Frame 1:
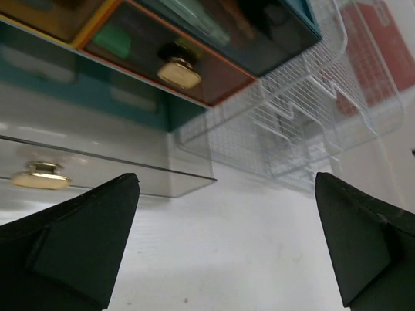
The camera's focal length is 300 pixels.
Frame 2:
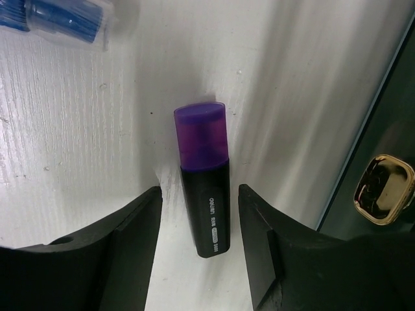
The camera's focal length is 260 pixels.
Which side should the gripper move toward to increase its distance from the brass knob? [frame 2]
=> Left
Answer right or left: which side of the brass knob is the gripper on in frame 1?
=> Right
